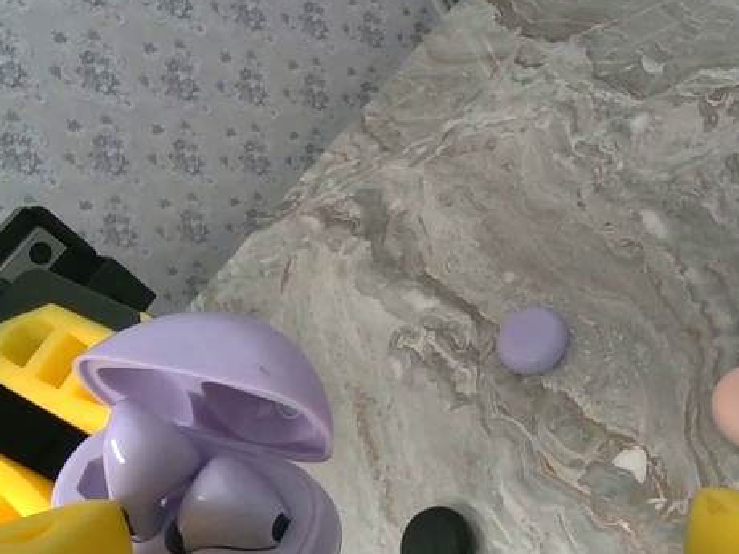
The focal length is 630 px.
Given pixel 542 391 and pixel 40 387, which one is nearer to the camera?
pixel 40 387

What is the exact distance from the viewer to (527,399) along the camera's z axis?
424mm

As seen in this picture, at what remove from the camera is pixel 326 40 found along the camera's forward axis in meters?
0.81

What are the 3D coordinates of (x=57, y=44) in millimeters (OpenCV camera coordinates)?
(-315, -235, 648)

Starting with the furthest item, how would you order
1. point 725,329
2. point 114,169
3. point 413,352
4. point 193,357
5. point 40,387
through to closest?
point 114,169 → point 413,352 → point 725,329 → point 40,387 → point 193,357

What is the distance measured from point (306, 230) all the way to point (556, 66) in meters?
0.31

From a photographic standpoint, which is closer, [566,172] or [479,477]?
[479,477]

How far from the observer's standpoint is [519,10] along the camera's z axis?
0.72 meters

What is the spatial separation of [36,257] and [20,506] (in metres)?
0.09

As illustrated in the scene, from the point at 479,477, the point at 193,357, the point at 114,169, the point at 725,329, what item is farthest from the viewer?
the point at 114,169

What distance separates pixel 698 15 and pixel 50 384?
607 mm

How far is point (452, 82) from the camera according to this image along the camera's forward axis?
2.323 feet

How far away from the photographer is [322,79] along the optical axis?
0.82m

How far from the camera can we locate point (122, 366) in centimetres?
10.5

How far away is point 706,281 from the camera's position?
0.40 meters

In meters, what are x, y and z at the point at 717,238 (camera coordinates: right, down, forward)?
(0.235, -0.026, 0.411)

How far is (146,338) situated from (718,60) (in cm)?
54.5

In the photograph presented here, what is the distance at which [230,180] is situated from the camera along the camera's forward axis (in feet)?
2.62

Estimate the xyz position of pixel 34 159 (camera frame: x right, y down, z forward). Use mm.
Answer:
(-349, -122, 670)

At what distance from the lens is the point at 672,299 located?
0.41 m

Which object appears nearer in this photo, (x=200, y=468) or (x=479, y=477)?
(x=200, y=468)

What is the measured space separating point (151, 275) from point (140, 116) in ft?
0.62

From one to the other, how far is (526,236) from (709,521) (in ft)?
1.44
